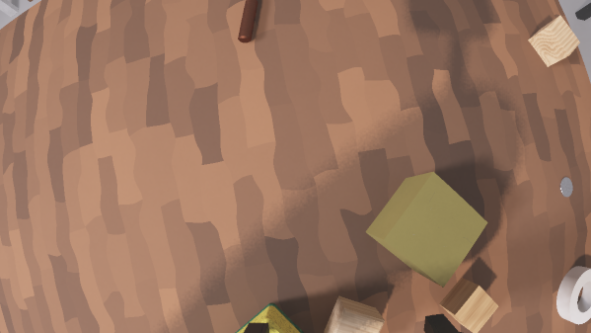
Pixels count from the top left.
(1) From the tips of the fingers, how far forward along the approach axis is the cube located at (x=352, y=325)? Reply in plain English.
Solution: Approximately 17 mm.
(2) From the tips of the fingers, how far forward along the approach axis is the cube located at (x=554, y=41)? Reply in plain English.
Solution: Approximately 75 mm.
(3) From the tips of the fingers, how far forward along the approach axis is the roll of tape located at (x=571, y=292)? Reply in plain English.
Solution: Approximately 44 mm.
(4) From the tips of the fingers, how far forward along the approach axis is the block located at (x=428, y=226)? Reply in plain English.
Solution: Approximately 12 mm.
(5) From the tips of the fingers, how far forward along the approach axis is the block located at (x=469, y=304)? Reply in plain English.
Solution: Approximately 27 mm.
